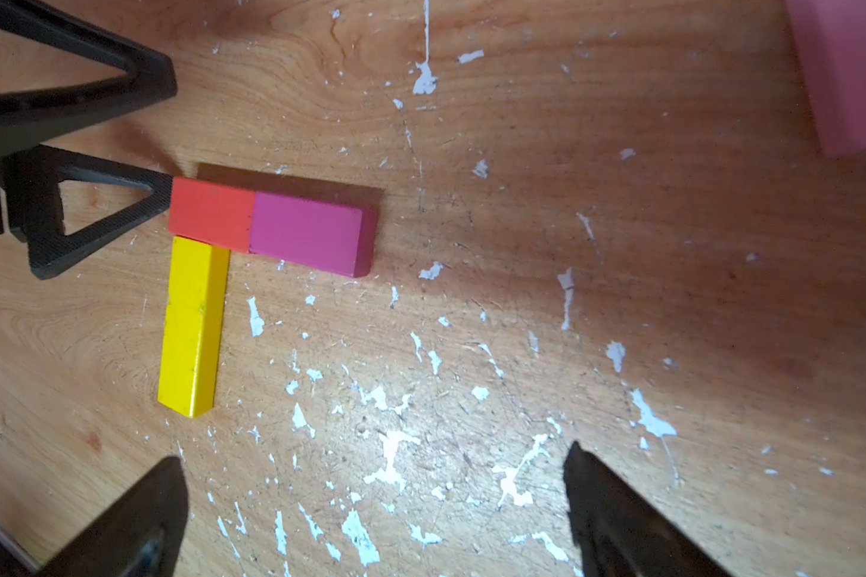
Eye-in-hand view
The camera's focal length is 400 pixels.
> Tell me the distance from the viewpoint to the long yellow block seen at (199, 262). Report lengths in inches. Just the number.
8.6
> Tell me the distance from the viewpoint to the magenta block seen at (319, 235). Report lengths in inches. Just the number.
7.1
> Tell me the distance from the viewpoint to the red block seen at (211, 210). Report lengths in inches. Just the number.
8.3
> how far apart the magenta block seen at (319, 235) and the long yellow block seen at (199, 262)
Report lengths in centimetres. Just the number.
8.0
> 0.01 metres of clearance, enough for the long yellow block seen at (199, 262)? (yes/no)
No.
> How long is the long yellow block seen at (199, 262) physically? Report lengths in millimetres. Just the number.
90
